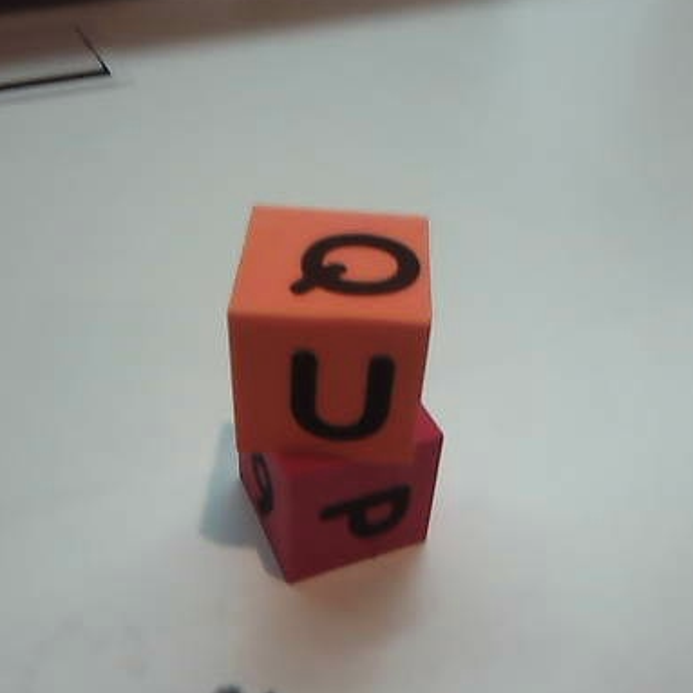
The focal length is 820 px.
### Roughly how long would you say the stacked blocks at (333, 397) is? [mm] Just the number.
115

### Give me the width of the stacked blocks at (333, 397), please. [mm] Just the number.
53

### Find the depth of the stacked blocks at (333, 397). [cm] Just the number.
22.4

